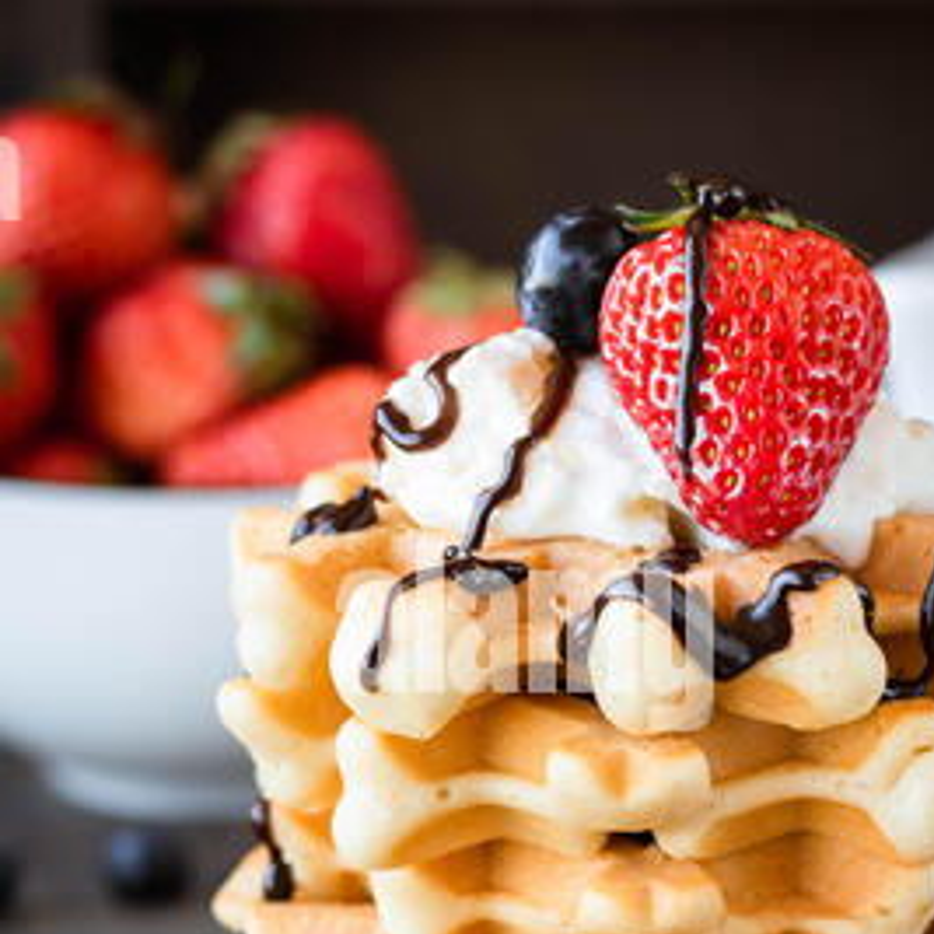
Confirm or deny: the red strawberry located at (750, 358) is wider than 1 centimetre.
Yes.

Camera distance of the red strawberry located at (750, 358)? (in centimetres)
41.3

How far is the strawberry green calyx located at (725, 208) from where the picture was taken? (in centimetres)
42.0

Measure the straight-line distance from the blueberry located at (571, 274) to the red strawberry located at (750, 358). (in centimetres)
3.2

